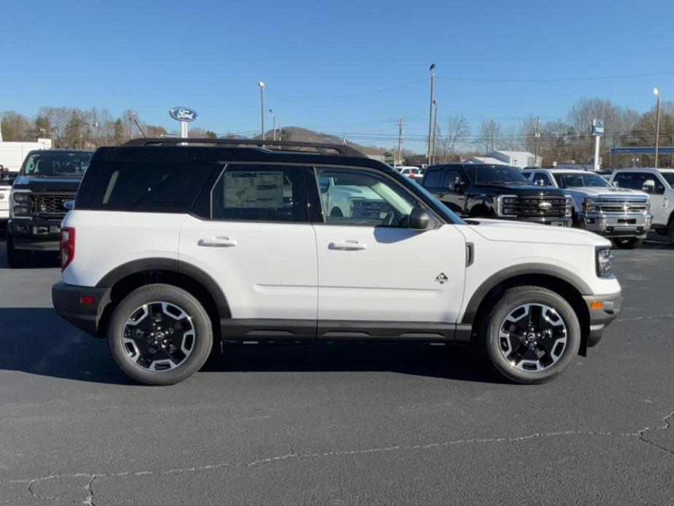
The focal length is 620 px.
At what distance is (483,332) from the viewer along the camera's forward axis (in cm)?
505

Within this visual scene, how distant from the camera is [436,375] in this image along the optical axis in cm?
546

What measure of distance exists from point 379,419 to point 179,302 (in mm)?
1806

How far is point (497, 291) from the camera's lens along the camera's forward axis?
522cm

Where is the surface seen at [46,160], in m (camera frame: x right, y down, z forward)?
(-5.84, -1.86, 12.53)

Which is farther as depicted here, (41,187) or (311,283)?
(41,187)

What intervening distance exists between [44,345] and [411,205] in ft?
12.9

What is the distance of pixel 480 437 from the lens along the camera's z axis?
163 inches

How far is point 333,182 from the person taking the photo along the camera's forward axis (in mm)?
5164

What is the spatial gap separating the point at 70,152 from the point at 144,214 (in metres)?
8.96

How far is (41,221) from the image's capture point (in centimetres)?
1045

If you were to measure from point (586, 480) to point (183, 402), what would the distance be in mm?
2847

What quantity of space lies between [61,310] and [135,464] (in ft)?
5.97

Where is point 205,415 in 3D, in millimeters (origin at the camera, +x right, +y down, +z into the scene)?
(-947, 1170, 4469)

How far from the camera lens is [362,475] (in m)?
3.58

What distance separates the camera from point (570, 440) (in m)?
4.07

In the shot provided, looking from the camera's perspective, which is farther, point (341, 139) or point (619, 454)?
point (341, 139)

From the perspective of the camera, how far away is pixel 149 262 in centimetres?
488

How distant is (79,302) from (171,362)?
0.86m

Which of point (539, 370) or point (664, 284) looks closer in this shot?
point (539, 370)

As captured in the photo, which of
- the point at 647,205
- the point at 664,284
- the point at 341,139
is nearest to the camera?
the point at 341,139

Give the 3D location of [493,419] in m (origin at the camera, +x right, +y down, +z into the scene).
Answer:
(1.11, 1.18, 4.43)

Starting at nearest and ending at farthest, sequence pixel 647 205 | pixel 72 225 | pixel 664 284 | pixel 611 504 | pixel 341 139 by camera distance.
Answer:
pixel 611 504 → pixel 72 225 → pixel 341 139 → pixel 664 284 → pixel 647 205
